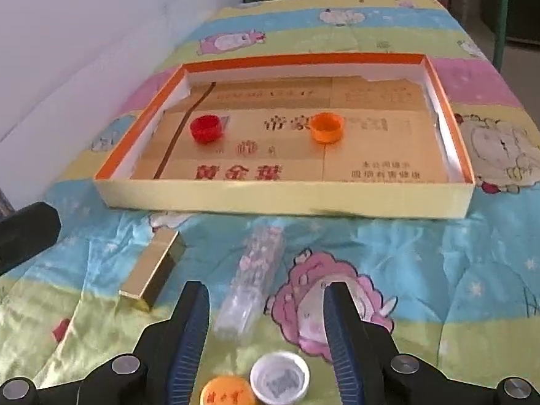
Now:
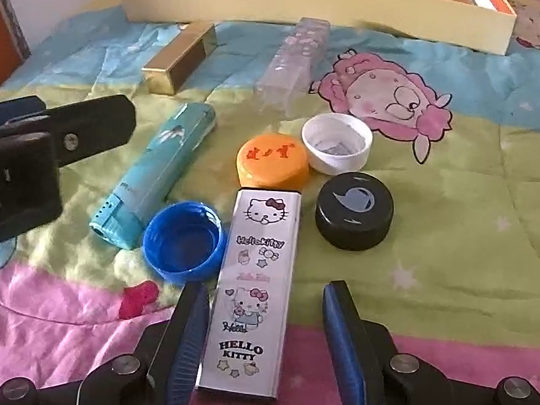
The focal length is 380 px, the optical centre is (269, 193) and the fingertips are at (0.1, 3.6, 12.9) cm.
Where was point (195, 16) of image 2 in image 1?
[165, 206]
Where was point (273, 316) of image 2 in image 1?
out of view
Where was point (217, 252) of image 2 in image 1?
out of view
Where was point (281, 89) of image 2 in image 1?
[234, 329]
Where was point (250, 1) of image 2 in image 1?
[213, 197]
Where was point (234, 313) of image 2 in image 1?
out of view
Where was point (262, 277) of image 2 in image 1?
out of view
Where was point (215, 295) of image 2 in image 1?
out of view
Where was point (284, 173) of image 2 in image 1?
out of view
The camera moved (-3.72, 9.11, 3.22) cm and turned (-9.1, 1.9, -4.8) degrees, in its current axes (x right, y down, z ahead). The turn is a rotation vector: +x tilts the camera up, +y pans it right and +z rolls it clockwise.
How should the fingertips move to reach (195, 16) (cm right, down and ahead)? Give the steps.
Match in image 1: (165, 206)
Lens distortion: too large to triangulate
Depth ~ 26.2 cm
Right of the camera ~ -5.6 cm
Down from the camera ~ -13.4 cm
Offset = (right, down, depth) - fingertips = (-5.6, -13.4, 26.2) - (0.1, 3.6, 12.9) = (-5.7, -17.0, 13.3) cm
Between the fingers? no
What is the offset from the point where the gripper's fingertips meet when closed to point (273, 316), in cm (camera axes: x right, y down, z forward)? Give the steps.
Match in image 1: out of view, so can't triangulate
Depth ~ 11.4 cm
Right of the camera = (x - centre x) * depth / focal length = (273 - 269) * 11.4 / 380 = 0.1 cm
Down from the camera = (y - centre y) * depth / focal length = (316 - 193) * 11.4 / 380 = 3.7 cm
Offset = (right, down, depth) - fingertips = (0.1, 3.7, 11.4) - (0.1, 3.6, 12.9) = (0.0, 0.1, -1.5) cm
Between the fingers? yes
